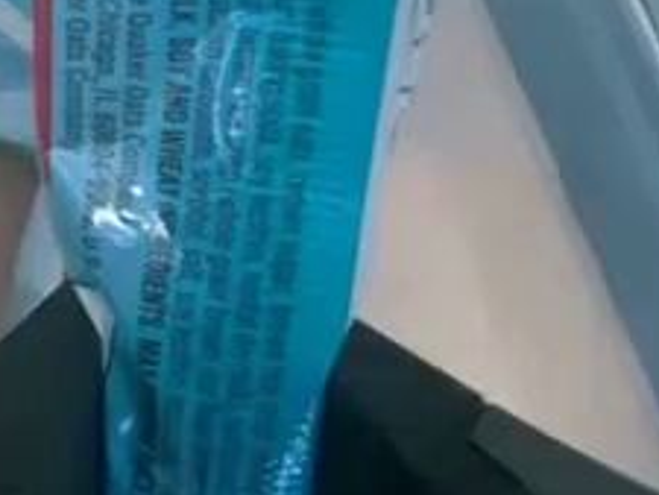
**Work out how far the blue-and-red bar at pixel (x=215, y=165) is from the camera's viewpoint. Give it in meters.**
0.08

**Judging by depth only, is the spot at pixel (x=534, y=212) nearer to the viewer than the spot at pixel (x=350, y=250)? Yes or no?**
No

**What's the depth to the spot at pixel (x=300, y=71)? Give it in meters.**
0.08

**Say which is nearer to the lens: the spot at pixel (x=19, y=347) or the spot at pixel (x=429, y=171).**
spot at pixel (x=19, y=347)

**Straight-line distance, the spot at pixel (x=382, y=268) to the blue-and-red bar at pixel (x=215, y=165)? Give it in meters.**
0.13

